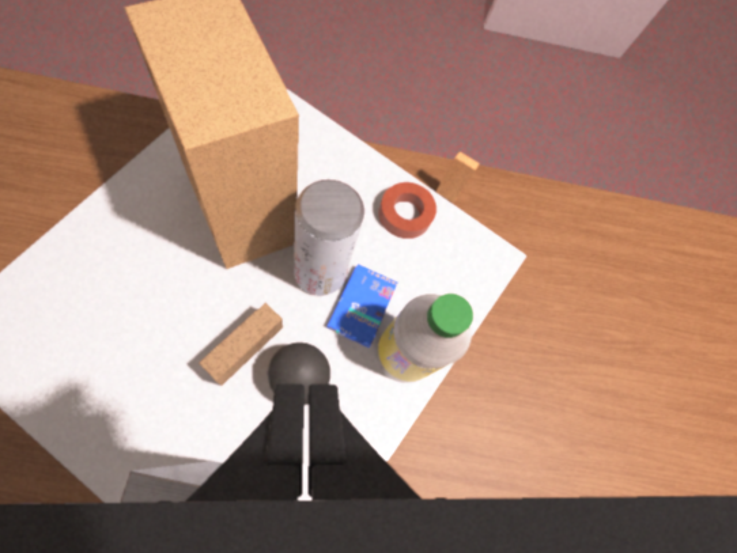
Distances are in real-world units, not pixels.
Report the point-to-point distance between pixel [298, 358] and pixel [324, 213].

123 mm

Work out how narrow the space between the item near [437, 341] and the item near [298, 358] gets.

49 mm

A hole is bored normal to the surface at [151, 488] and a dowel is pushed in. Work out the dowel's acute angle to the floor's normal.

0°

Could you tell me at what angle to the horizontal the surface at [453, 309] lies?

0°

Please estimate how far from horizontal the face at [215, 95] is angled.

0°

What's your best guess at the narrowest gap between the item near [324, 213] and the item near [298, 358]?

55 mm

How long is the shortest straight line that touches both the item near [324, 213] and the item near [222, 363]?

41 mm

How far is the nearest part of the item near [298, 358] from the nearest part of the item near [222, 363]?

17 mm

